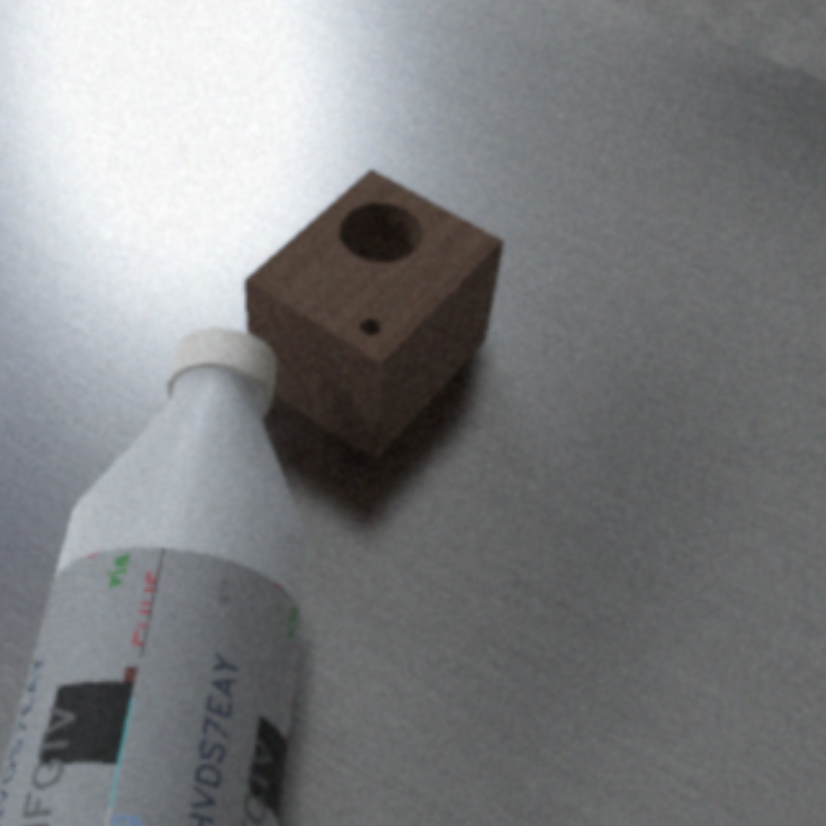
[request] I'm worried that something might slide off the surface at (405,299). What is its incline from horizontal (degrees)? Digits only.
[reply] 0
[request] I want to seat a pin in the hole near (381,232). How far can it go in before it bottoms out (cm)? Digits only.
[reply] 1.4
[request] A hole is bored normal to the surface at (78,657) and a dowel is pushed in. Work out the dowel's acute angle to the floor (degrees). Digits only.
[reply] 61
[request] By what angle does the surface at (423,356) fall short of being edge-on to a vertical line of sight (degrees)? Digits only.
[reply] 0
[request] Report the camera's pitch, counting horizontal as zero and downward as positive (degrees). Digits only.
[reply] 54
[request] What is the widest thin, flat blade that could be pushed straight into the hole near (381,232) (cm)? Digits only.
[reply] 2.6
